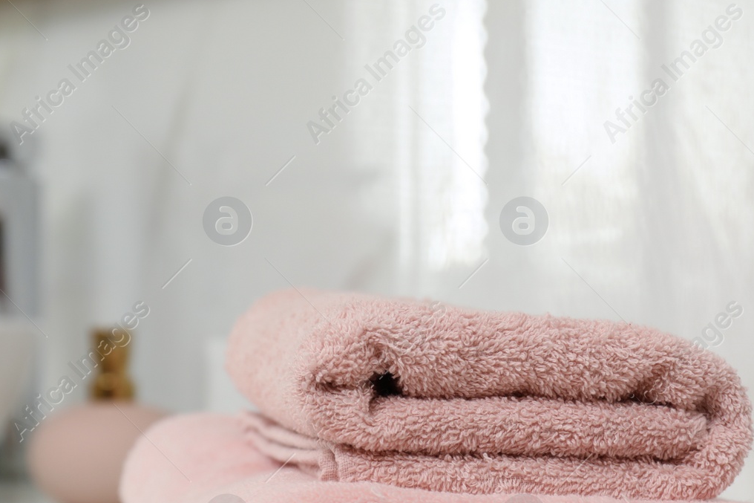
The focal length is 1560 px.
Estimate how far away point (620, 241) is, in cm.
94.1
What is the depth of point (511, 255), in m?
0.987
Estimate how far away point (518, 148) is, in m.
0.988
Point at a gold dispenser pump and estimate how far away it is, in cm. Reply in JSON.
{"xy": [112, 368], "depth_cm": 113.4}
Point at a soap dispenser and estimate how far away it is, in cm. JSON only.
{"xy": [91, 433], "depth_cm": 109.1}
